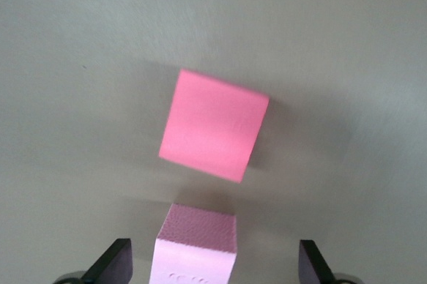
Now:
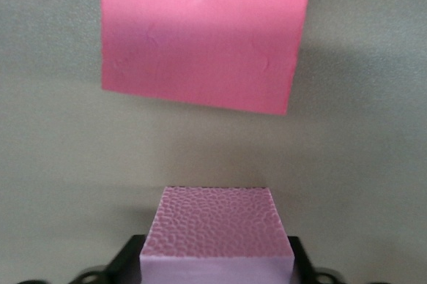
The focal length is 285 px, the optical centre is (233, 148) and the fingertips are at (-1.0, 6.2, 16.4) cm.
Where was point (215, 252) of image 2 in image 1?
[195, 244]
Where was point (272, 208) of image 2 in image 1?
[233, 227]
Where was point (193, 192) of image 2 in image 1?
[189, 210]
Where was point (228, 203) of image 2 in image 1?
[208, 220]
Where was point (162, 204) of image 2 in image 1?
[170, 214]
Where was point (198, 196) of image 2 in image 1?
[191, 213]
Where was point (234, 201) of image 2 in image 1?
[212, 220]
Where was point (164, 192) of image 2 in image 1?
[171, 206]
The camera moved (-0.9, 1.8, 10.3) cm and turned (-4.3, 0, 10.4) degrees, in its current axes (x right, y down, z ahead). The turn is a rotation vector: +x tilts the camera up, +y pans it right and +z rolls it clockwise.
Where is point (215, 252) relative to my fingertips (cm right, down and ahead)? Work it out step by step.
Same point in image 1: (195, 244)
Lens distortion: small
With the camera's turn undone = (195, 244) rotated by (4.3, 0, -10.4) degrees = (212, 226)
Shift in y = 226 − 252 = -26 px
Pixels from centre = 226 − 148 = 78 px
Depth = (focal length × move down − pixels from centre × move ahead) / shift = (285 × 1.8 − 78 × 10.3) / (-26) = (513 − 803.4) / (-26) = -290.4 / (-26) = 11.2 cm
Right of the camera = (x − centre x) × depth / focal length = (215 − 233) × 11.2 / 285 = -0.7 cm
Down from the camera = (y − centre y) × depth / focal length = (252 − 148) × 11.2 / 285 = 4.1 cm
From the fingertips = (right, down, depth) − fingertips = (-0.7, 4.1, 11.2) − (-1.0, 6.2, 16.4) = (0.3, -2.1, -5.2) cm
If I closed now, would that point be between the fingertips? no
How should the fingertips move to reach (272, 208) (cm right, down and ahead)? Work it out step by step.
Same point in image 1: (233, 227)
Lens distortion: small
With the camera's turn undone = (233, 227) rotated by (4.3, 0, -10.4) degrees = (245, 203)
Shift in x = 245 − 272 = -27 px
Pixels from centre = 245 − 233 = 12 px
Depth = (focal length × move right − pixels from centre × move ahead) / shift = (285 × (-0.9) − 12 × 10.3) / (-27) = (-256.5 − 123.6) / (-27) = -380.1 / (-27) = 14.1 cm
Right of the camera = (x − centre x) × depth / focal length = (272 − 233) × 14.1 / 285 = 1.9 cm
Down from the camera = (y − centre y) × depth / focal length = (208 − 148) × 14.1 / 285 = 3.0 cm
From the fingertips = (right, down, depth) − fingertips = (1.9, 3.0, 14.1) − (-1.0, 6.2, 16.4) = (2.9, -3.2, -2.3) cm
If I closed now, would that point be between the fingertips? no
